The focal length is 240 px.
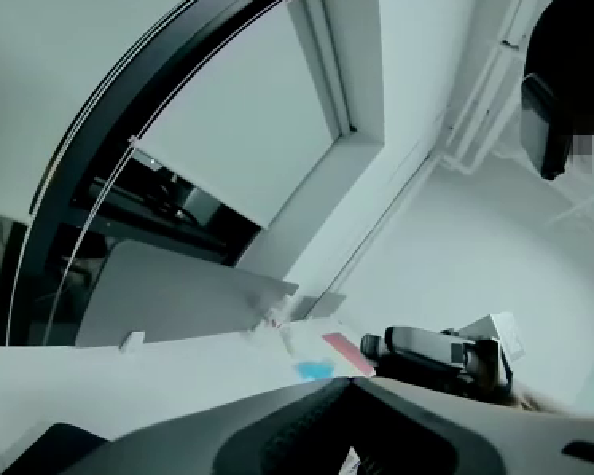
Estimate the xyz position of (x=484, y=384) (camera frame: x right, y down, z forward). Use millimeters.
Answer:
(182, 147, 164)

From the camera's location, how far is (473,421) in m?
0.048

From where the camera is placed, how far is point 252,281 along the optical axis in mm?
818

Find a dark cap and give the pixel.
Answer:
(575, 34)

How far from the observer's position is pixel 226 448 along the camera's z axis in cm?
5.1

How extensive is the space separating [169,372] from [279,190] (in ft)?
3.168

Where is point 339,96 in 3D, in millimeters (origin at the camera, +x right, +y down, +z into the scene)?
(199, -750, 1178)

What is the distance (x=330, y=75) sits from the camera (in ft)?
3.478

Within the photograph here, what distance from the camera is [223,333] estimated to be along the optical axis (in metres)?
0.827

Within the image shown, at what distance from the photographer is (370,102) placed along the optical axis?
3.766ft

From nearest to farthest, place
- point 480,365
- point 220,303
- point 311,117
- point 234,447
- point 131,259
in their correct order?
point 234,447 → point 480,365 → point 131,259 → point 220,303 → point 311,117

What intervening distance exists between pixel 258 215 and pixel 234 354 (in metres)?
0.703

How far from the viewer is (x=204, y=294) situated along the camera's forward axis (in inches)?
26.31

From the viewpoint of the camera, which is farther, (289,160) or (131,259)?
(289,160)

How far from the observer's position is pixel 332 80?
42.81 inches

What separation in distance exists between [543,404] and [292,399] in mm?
322

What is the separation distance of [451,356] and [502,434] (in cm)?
18.1

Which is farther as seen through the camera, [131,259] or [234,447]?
[131,259]
